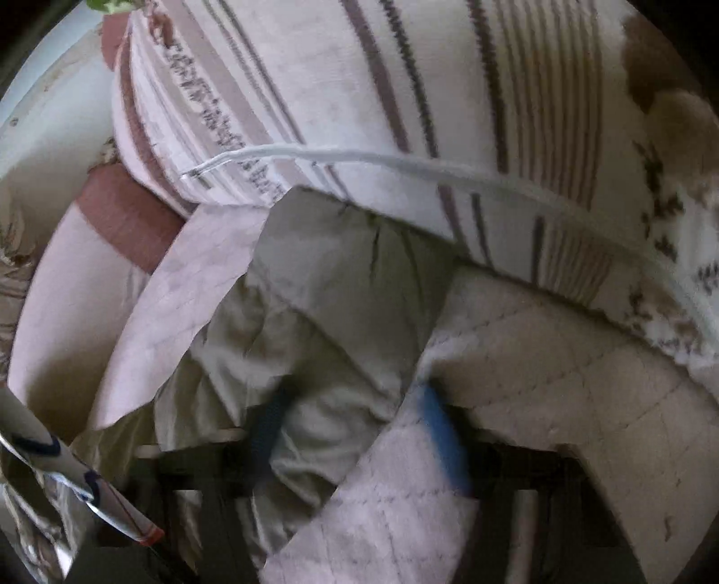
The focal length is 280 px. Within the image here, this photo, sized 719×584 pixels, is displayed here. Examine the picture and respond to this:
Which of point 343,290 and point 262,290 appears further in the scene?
point 262,290

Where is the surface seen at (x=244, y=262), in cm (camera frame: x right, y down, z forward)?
(-10.5, -4.4, 24.6)

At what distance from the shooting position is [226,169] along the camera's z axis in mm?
186

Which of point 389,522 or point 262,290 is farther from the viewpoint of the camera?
point 262,290

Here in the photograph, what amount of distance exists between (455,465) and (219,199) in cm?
31.4

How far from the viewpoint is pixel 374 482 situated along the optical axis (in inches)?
4.61

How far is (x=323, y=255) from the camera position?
0.131 meters

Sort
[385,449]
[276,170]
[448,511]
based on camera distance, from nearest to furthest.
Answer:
[448,511] → [385,449] → [276,170]

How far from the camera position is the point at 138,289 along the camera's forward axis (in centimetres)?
35.5

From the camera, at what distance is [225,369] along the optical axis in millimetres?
142

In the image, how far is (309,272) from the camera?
0.133 m

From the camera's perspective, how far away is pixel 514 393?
0.104 meters

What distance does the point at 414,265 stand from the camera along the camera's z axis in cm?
11.5

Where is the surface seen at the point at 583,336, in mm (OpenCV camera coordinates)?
(109, 13, 96)

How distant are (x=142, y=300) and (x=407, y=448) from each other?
1.373 feet

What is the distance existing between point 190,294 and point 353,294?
9.06 inches

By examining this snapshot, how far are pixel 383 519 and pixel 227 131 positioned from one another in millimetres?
238

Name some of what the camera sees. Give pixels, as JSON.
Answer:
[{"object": "striped pillow", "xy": [404, 99]}, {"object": "white cable", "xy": [359, 157]}]
